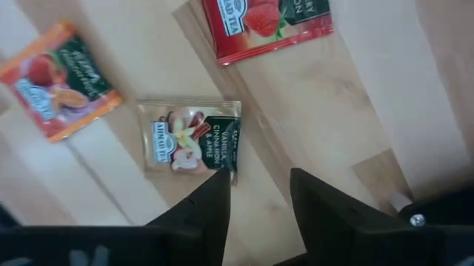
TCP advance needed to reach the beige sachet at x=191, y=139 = 7 cm
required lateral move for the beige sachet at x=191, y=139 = left
